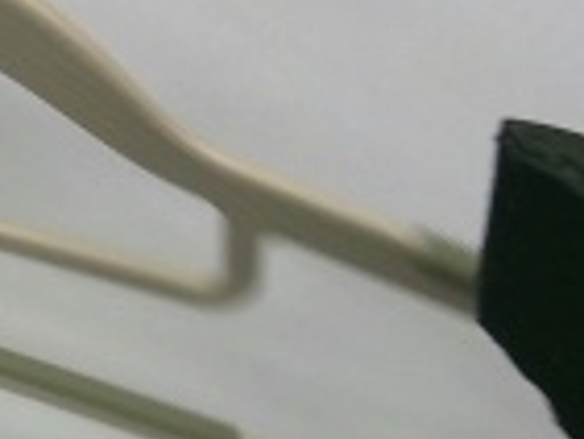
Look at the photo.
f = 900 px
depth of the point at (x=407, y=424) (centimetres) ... 24.5
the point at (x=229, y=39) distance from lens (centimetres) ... 34.6
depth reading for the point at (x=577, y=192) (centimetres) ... 9.0
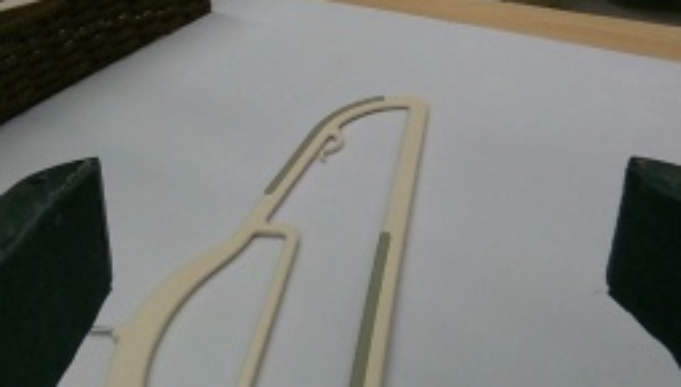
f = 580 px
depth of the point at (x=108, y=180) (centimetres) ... 37.3
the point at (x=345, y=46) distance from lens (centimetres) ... 47.4
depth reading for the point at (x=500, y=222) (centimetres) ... 30.7
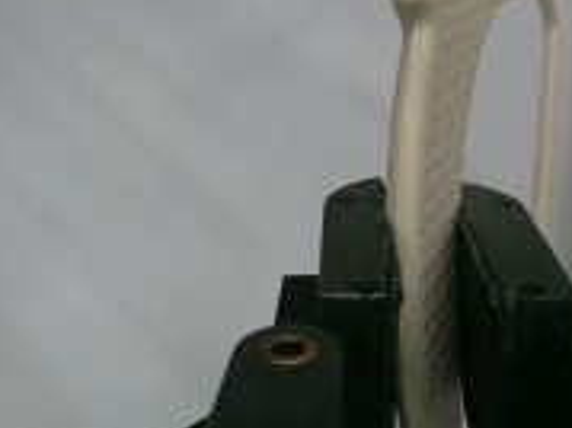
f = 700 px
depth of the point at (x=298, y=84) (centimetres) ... 23.9
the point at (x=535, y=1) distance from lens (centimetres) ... 26.4
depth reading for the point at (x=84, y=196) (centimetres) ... 21.3
